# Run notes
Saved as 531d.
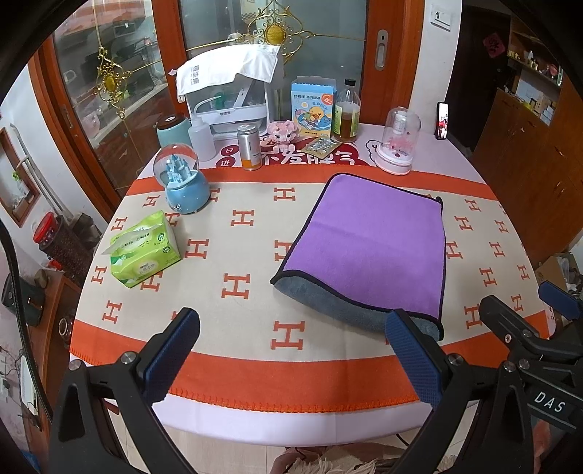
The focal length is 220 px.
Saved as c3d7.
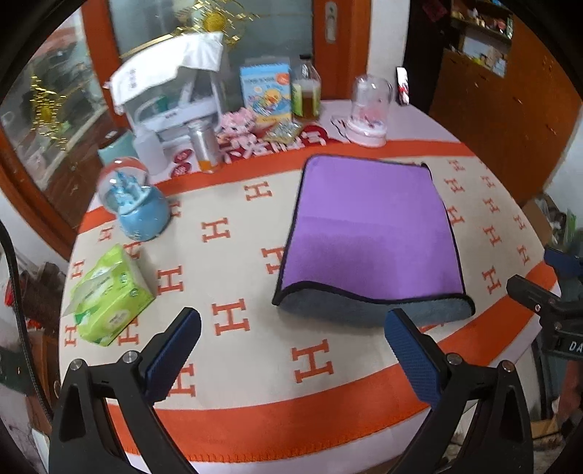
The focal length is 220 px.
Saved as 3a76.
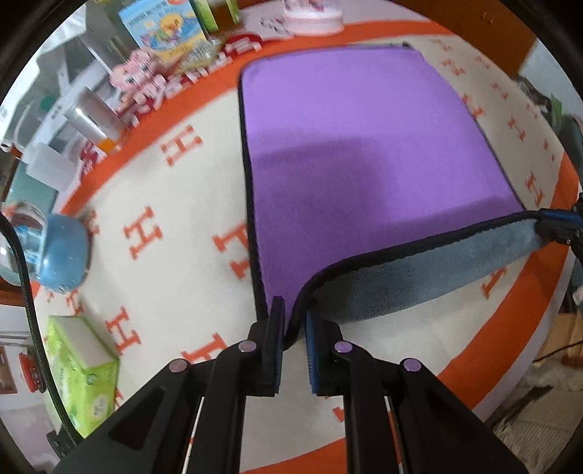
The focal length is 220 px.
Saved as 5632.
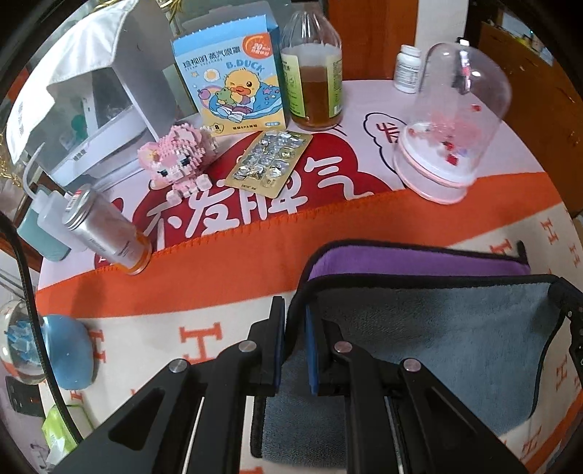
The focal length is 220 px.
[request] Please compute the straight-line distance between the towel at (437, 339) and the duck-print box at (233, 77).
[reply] Roughly 0.333 meters in a straight line.
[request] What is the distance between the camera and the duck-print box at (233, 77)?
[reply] The depth is 0.213 meters.
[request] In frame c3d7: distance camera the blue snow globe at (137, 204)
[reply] 0.300 meters from the camera.
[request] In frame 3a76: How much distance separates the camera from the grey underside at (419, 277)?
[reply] The depth is 0.124 meters.
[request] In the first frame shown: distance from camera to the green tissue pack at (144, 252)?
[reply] About 0.334 meters from the camera.
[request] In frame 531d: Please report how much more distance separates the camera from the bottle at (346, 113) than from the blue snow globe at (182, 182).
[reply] Close to 0.127 meters.
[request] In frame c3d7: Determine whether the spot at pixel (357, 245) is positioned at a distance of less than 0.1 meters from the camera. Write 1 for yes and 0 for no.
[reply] 0
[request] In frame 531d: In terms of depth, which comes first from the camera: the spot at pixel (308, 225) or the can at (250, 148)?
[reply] The spot at pixel (308, 225) is closer.
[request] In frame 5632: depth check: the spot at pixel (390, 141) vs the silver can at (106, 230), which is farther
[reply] Looks like the spot at pixel (390, 141).
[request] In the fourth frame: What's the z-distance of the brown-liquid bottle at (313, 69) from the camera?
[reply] 0.195 meters.
